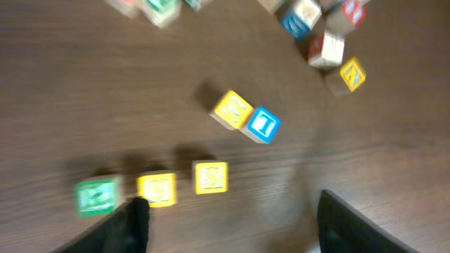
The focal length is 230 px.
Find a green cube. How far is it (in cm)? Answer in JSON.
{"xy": [99, 195], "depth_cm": 20.4}
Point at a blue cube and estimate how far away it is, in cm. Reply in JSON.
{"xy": [260, 129], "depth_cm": 24.9}
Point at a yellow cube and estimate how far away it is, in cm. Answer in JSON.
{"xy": [157, 183], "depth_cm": 21.7}
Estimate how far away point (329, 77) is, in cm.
30.2
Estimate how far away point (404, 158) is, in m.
0.341
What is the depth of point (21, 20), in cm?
22.2
